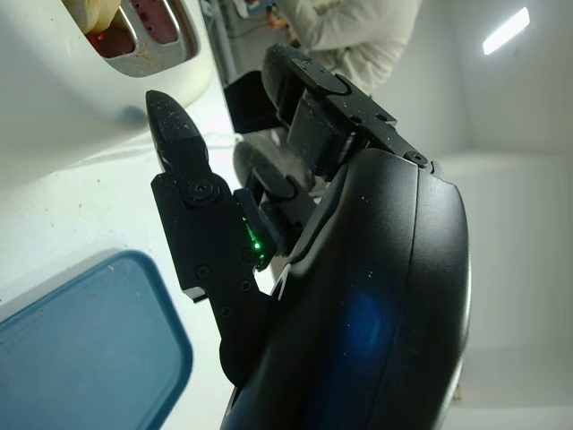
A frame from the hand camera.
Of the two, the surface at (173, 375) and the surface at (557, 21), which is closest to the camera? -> the surface at (173, 375)
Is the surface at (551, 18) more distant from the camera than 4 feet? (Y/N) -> Y
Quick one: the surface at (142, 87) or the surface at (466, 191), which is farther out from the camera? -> the surface at (466, 191)
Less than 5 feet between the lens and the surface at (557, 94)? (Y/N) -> N
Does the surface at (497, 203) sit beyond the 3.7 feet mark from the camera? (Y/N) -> Y
